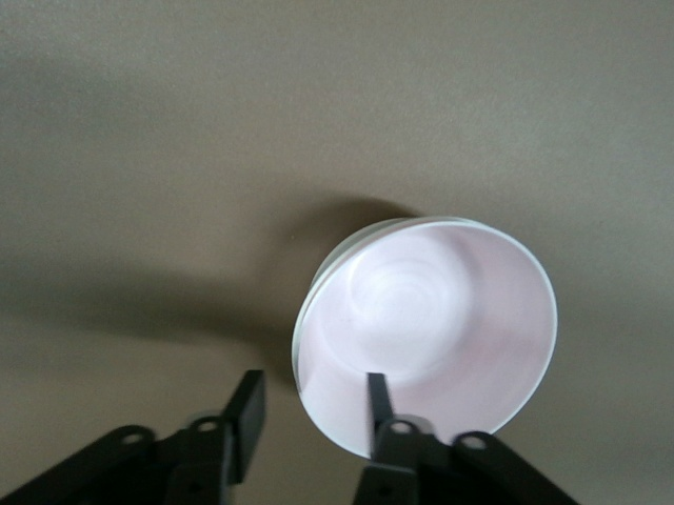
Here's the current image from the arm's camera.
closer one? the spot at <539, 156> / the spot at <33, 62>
the spot at <33, 62>
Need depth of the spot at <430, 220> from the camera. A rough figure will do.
165 mm
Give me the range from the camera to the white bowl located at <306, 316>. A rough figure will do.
158 mm
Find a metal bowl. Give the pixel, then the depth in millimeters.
I can't answer that: there isn't a metal bowl in the photo.
